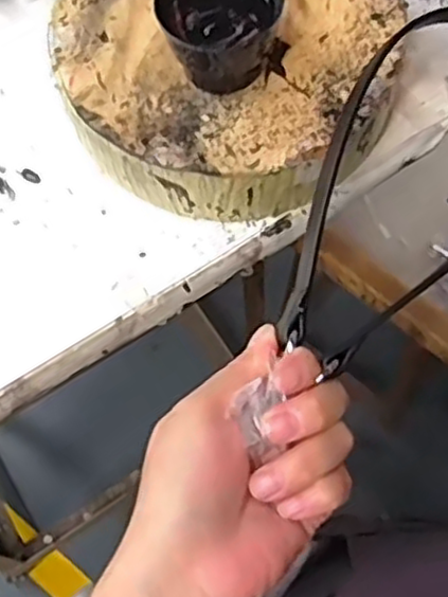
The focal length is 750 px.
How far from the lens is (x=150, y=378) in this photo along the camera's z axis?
143.0 cm

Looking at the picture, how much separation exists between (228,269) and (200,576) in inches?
7.42

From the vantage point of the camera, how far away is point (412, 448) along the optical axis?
4.435ft

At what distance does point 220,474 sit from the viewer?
0.938 feet

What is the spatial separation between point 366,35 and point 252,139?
0.09 metres

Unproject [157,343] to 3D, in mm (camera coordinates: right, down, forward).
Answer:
(-126, 84, 1421)

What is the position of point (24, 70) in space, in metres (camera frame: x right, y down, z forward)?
(-0.127, -0.146, 0.471)

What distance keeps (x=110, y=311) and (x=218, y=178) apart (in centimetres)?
9.5

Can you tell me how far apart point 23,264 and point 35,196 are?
0.143 feet

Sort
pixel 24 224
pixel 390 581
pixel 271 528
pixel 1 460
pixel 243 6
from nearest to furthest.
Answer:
pixel 390 581 → pixel 271 528 → pixel 243 6 → pixel 24 224 → pixel 1 460

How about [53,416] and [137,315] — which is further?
[53,416]

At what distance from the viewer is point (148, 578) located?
277mm

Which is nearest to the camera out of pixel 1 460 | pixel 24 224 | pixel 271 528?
pixel 271 528

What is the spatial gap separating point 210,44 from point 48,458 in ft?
3.75

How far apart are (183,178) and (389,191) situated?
59.4cm

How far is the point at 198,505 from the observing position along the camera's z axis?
27.9 centimetres

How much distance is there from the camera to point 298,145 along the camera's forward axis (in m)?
0.39

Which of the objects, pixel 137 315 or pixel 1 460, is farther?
pixel 1 460

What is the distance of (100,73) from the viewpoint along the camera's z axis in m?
0.41

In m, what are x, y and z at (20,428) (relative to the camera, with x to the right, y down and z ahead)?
(-0.372, 0.236, 1.388)

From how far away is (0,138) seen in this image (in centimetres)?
45.4

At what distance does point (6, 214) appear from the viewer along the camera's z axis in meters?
0.44

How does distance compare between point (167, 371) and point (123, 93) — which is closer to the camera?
point (123, 93)
